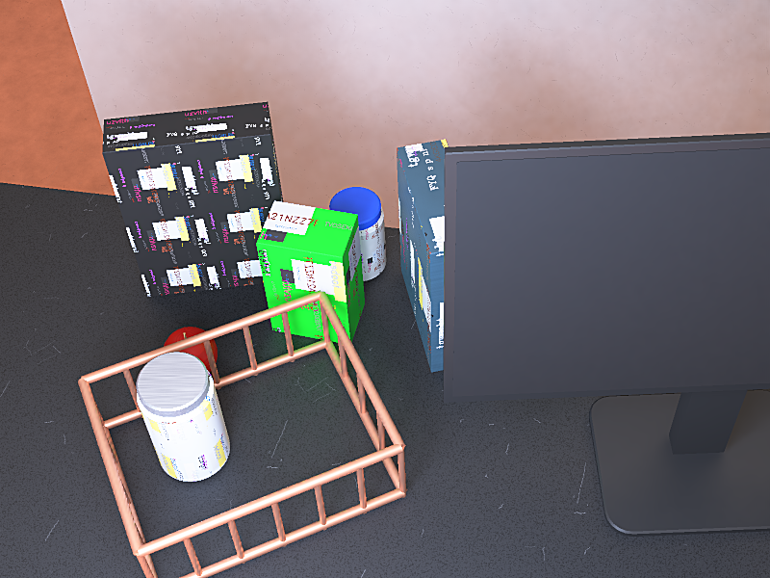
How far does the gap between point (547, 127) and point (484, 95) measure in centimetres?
11.1

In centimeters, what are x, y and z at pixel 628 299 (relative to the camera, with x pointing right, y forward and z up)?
(21.4, 100.1, -0.9)

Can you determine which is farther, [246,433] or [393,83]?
[393,83]

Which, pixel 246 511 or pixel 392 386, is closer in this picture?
pixel 246 511

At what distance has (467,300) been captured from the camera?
99.6cm

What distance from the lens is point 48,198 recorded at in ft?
4.988

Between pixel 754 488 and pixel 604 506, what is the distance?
0.159 meters

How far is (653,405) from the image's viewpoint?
1.273 metres

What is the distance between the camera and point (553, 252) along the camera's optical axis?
950 millimetres

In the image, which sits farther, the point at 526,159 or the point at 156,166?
the point at 156,166

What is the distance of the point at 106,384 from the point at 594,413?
0.561 m

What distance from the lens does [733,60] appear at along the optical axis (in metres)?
1.592

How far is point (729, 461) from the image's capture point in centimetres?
122.5

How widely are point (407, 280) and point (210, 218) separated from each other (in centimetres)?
24.8

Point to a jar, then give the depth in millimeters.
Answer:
(183, 416), 1147 millimeters

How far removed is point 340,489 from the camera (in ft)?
4.044

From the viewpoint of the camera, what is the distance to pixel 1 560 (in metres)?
1.195

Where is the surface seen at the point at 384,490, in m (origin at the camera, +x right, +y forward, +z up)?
(-0.001, 1.230, -0.217)
